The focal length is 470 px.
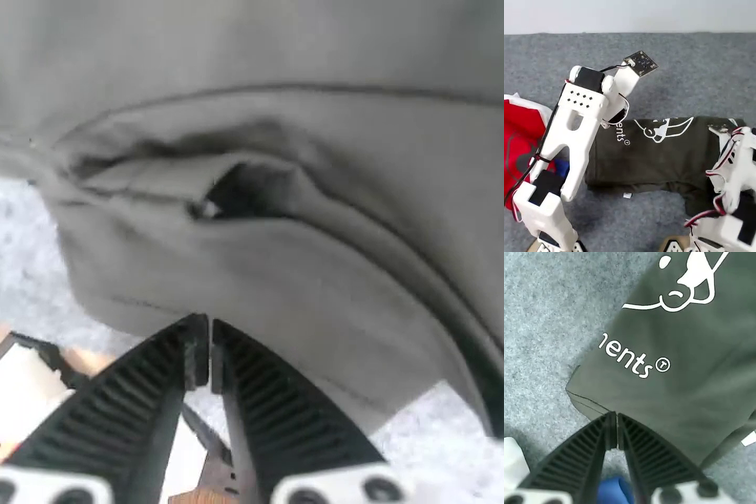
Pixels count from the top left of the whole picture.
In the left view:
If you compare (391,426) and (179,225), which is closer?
(179,225)

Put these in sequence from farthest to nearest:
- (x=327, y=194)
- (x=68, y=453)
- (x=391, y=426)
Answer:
(x=391, y=426) → (x=327, y=194) → (x=68, y=453)

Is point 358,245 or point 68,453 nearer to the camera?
point 68,453

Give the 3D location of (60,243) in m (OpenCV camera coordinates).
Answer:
(-0.059, -0.002, 0.144)

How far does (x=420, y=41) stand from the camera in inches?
3.50

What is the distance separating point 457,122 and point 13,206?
123mm

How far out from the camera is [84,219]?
0.409 feet

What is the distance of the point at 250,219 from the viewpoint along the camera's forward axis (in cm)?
11.2

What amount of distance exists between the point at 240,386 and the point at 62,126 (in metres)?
0.07

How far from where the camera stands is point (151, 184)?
108 millimetres

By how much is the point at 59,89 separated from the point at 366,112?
0.07 metres

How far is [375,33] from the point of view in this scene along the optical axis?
0.09 metres

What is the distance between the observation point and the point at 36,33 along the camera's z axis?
95 millimetres

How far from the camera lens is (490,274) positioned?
108 mm

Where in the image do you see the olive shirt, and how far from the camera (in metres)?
(315,158), 0.102 metres

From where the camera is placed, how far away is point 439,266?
110 mm

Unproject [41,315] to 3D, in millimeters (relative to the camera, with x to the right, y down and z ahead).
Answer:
(-78, 23, 173)

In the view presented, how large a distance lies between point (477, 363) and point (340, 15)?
9.1 cm
